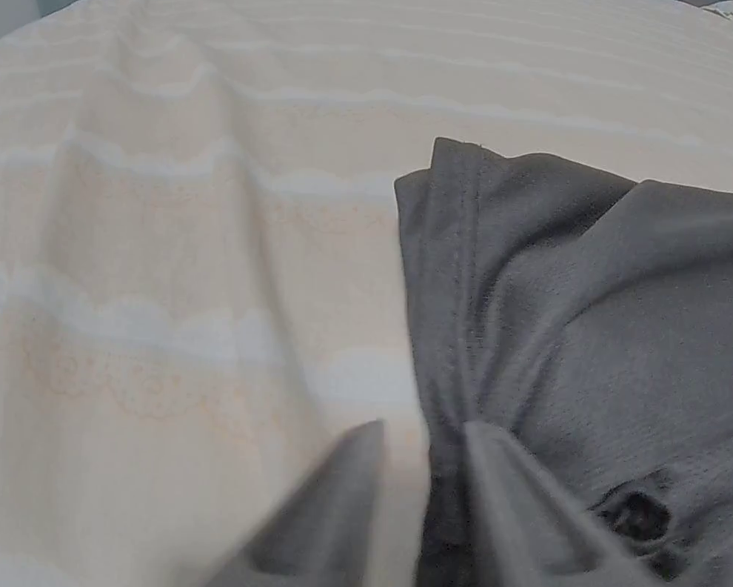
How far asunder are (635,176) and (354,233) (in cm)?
14.3

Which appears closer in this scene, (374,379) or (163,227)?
(374,379)

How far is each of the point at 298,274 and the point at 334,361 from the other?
3.2 cm

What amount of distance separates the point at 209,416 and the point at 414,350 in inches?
2.16

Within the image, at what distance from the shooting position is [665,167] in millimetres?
161

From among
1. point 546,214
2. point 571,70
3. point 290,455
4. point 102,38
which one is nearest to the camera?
point 290,455

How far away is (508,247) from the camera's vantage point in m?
0.11

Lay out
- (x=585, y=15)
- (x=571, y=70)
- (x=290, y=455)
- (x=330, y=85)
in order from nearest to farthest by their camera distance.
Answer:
(x=290, y=455) → (x=330, y=85) → (x=571, y=70) → (x=585, y=15)

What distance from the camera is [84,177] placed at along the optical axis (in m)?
0.15

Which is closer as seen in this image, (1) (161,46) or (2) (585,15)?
(1) (161,46)

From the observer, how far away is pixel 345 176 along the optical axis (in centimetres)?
15.1

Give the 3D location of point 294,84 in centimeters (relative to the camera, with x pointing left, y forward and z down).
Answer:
(4.5, 20.5, -12.0)

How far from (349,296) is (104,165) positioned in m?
0.13

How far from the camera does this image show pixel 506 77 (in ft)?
0.72

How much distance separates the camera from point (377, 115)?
0.18 m

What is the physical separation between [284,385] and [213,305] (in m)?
0.03

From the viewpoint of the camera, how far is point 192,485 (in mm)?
83

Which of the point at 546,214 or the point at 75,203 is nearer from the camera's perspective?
the point at 546,214

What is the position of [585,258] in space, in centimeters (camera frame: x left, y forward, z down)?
(-6.4, 10.1, -0.9)

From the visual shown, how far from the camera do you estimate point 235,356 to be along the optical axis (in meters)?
0.10

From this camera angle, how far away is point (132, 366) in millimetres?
100

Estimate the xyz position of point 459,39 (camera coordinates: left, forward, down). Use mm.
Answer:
(-72, 267, -207)

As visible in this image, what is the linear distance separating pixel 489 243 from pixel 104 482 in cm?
11.9
